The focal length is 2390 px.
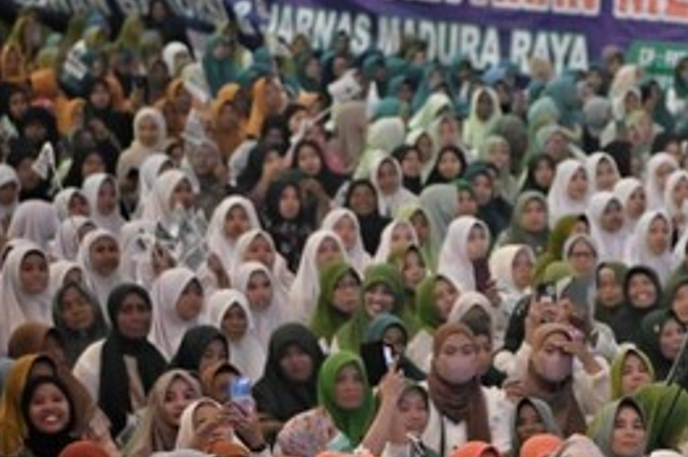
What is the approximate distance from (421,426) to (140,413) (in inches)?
45.7

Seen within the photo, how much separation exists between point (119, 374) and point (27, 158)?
460 centimetres

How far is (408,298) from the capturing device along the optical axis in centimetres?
1093

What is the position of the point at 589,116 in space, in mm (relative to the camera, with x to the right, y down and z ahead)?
(1557, -710, 15131)

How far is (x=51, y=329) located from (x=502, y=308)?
2.64 metres

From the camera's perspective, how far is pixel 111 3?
18.8m

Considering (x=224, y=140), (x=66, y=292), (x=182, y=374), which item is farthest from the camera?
(x=224, y=140)

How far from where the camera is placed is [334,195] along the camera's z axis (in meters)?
14.2

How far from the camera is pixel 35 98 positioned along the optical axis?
16292mm

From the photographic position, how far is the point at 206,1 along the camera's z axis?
713 inches

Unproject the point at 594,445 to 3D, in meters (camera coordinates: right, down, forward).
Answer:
(0.85, 0.73, 8.04)

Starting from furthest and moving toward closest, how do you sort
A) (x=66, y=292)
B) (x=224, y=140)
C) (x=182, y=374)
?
(x=224, y=140), (x=66, y=292), (x=182, y=374)

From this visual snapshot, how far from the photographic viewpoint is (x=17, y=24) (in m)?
18.7

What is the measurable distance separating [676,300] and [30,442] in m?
3.57

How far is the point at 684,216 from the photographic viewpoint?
43.5 feet

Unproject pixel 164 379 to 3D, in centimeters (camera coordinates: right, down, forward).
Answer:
(-62, 52, 823)

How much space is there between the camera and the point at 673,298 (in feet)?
35.3

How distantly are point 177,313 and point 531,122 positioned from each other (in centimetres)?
520

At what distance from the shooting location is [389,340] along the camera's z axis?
9.66m

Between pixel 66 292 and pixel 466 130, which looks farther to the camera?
pixel 466 130

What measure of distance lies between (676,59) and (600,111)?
43.8 inches

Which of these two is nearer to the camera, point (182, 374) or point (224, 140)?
point (182, 374)

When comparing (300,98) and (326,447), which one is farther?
(300,98)
